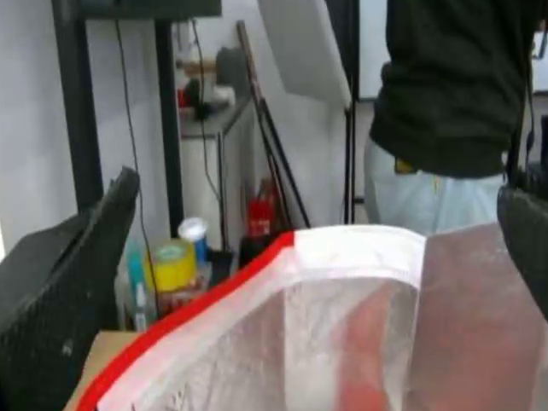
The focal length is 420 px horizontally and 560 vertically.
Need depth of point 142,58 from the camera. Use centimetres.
~117.7 centimetres
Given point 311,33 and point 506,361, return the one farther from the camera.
Point 311,33
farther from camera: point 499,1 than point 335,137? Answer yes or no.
No
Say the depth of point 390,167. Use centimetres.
~92.2 centimetres
